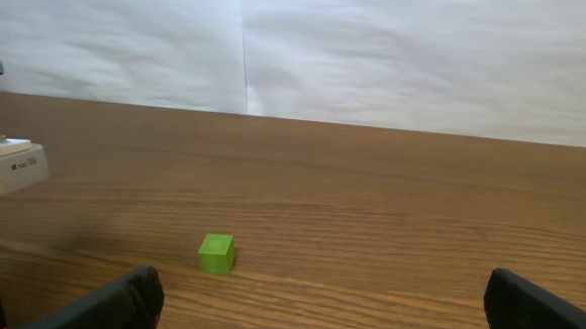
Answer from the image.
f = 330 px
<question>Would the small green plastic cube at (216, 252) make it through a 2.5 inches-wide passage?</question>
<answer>yes</answer>
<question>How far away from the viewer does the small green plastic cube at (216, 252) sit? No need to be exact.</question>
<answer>The camera is 12 inches from the small green plastic cube at (216, 252).</answer>
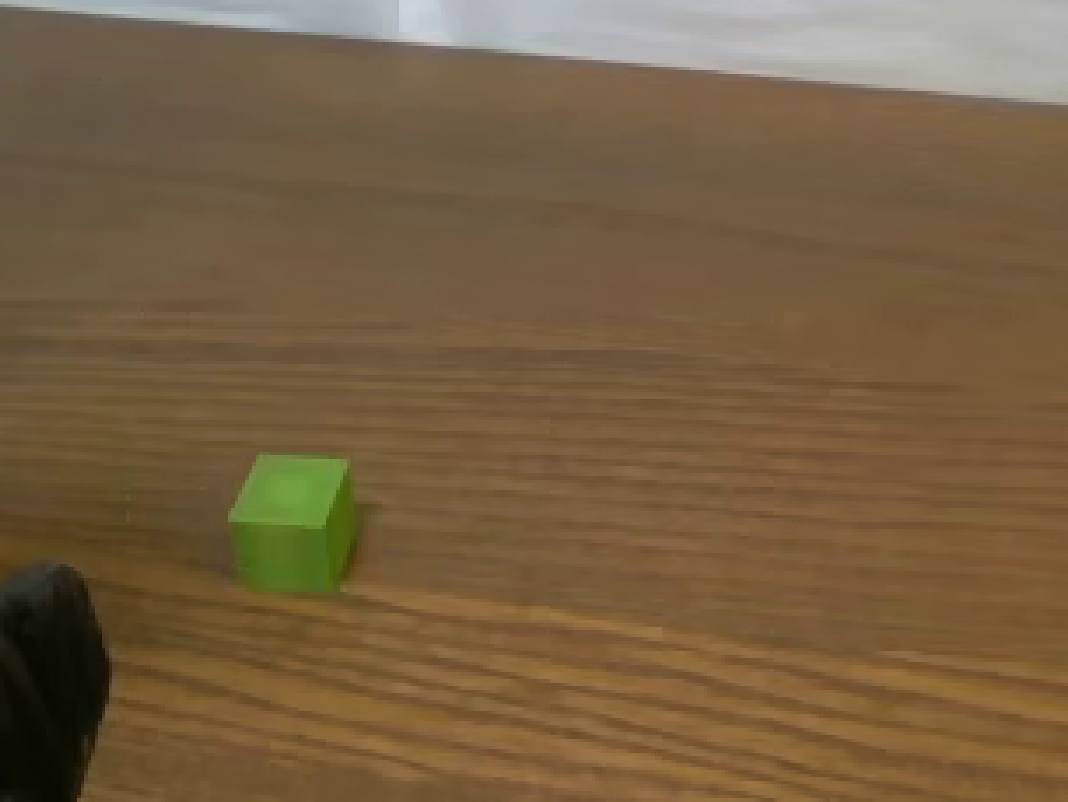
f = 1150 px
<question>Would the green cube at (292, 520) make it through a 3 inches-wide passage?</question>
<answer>yes</answer>
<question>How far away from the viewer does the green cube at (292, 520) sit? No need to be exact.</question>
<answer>The camera is 12 inches from the green cube at (292, 520).</answer>
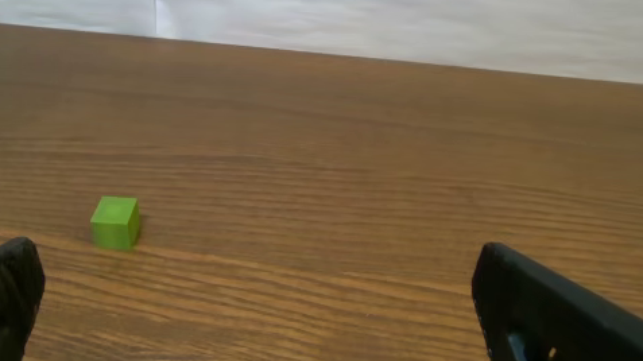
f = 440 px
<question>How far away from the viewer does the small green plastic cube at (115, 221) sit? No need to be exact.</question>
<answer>The camera is 12 inches from the small green plastic cube at (115, 221).</answer>
